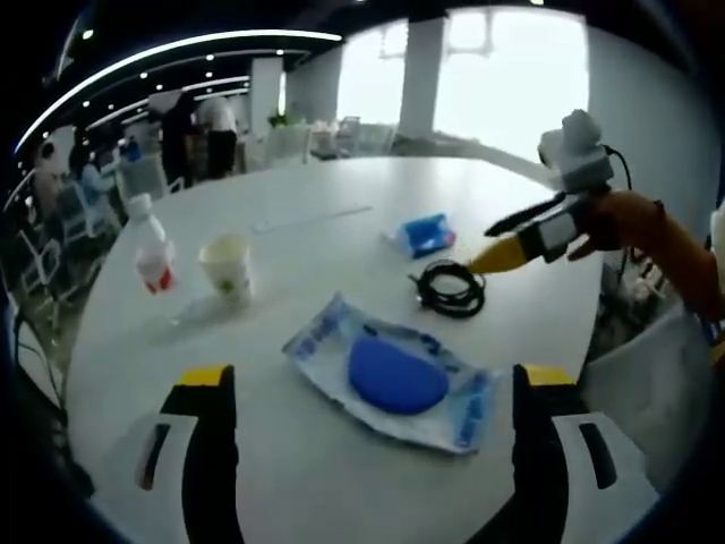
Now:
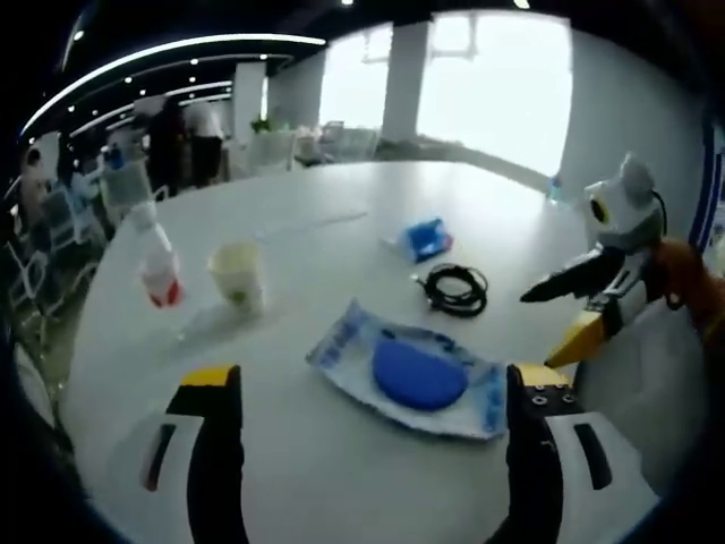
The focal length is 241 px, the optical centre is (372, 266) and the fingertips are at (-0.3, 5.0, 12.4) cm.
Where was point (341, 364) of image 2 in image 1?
[316, 357]
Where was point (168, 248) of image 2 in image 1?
[161, 239]
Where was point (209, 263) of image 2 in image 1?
[200, 254]
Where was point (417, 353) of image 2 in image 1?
[399, 353]
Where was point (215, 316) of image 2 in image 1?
[207, 305]
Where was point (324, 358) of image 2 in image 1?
[300, 350]
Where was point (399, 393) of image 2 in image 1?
[372, 394]
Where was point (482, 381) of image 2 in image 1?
[464, 389]
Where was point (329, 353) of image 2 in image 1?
[305, 346]
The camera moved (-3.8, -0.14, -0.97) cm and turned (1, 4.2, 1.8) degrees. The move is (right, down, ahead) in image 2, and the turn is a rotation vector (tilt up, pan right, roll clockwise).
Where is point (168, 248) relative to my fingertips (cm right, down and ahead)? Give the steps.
Match in image 1: (161, 239)
Lens distortion: too large to triangulate
Estimated depth ≈ 18.5 cm
Right of the camera ≈ -21.6 cm
Down from the camera ≈ -1.9 cm
Offset = (right, down, depth) - fingertips = (-21.6, -1.9, 18.5) - (-0.3, 5.0, 12.4) = (-21.3, -6.9, 6.1) cm
Between the fingers? no
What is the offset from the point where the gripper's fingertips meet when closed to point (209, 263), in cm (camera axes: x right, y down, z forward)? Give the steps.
Match in image 1: (200, 254)
Lens distortion: too large to triangulate
Estimated depth ≈ 23.9 cm
Right of the camera ≈ -19.5 cm
Down from the camera ≈ -0.3 cm
Offset = (right, down, depth) - fingertips = (-19.5, -0.3, 23.9) - (-0.3, 5.0, 12.4) = (-19.2, -5.3, 11.5) cm
Between the fingers? no
